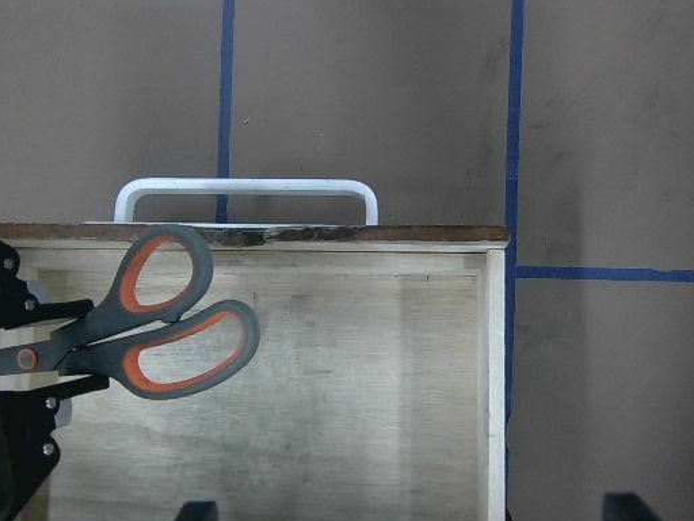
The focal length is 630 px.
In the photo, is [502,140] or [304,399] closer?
[304,399]

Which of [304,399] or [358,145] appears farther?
[358,145]

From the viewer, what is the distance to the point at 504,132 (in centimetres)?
51.4

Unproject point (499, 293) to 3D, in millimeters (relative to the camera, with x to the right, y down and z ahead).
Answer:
(88, 19, 359)

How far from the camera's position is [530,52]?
513 mm

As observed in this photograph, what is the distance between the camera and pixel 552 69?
1.677ft

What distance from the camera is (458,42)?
518 mm

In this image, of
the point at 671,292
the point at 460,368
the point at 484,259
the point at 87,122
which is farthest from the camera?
the point at 87,122

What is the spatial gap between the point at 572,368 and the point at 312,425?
0.23 m

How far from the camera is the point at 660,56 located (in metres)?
0.50

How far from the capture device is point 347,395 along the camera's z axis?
40.5cm

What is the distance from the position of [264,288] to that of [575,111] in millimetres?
290

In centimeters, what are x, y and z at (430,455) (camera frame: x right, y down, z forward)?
(5.3, 12.4, 39.7)

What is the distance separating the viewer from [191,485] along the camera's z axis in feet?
1.33

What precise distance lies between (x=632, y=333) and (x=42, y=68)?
0.54m

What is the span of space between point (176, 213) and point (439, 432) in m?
0.29

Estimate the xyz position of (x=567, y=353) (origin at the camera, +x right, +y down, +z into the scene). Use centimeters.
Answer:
(17.9, 7.6, 50.7)

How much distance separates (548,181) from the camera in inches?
20.10

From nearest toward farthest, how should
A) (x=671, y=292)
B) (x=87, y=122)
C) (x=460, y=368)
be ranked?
(x=460, y=368)
(x=671, y=292)
(x=87, y=122)

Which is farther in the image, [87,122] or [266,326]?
[87,122]

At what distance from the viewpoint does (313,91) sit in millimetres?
527

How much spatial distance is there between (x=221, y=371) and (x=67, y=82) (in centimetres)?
37.4

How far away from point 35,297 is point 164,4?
1.180 ft
